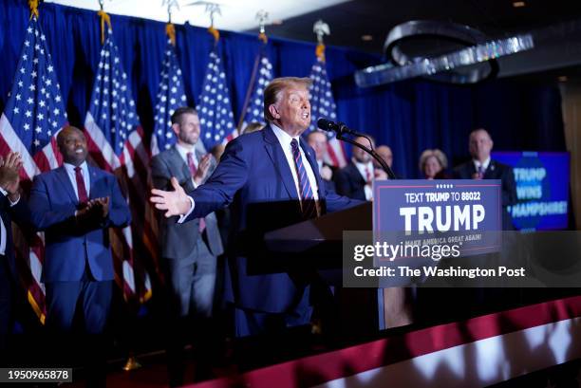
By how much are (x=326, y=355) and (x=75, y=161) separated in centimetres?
256

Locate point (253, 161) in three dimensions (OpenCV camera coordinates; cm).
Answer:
(-14, -12, 230)

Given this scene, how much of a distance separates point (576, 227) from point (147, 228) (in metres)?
7.65

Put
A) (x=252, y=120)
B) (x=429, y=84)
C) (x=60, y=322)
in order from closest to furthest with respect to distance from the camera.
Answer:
(x=60, y=322)
(x=252, y=120)
(x=429, y=84)

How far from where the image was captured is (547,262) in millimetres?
6070

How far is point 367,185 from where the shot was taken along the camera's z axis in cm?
536

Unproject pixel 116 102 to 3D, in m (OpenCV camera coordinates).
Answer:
(-1.37, -0.72, 4.75)

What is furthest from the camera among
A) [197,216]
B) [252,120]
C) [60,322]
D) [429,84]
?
[429,84]

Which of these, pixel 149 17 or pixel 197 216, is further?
pixel 149 17

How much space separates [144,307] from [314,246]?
10.5 ft

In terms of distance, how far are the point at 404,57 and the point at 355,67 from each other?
784mm

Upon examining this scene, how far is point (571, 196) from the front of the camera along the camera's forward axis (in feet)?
31.2

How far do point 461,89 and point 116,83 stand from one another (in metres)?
5.29

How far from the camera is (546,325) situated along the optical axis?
2.38 m

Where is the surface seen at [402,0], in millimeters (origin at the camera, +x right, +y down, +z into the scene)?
(1092, -1896, 5922)

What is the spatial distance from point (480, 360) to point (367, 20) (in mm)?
5027

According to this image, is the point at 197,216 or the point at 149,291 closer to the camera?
the point at 197,216

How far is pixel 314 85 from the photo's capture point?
20.9 ft

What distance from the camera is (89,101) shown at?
4738 mm

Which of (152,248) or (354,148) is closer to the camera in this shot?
(152,248)

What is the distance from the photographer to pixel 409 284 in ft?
6.81

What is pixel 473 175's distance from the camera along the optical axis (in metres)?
5.02

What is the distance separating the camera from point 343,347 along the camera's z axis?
1891 mm
